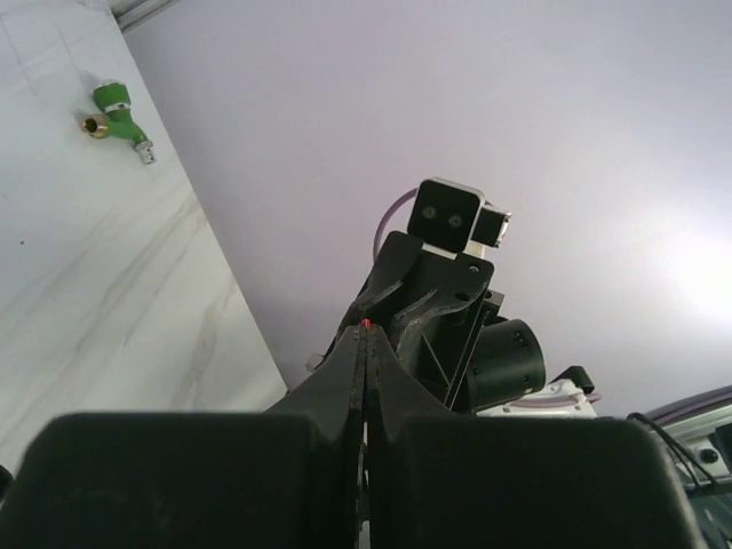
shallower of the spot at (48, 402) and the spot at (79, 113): spot at (48, 402)
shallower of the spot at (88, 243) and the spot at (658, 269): spot at (88, 243)
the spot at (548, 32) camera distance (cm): 65.2
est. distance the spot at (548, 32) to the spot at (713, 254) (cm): 42.8
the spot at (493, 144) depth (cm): 69.0
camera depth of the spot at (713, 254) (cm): 69.5
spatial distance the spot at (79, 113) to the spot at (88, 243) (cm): 17.8
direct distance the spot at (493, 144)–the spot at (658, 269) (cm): 33.1
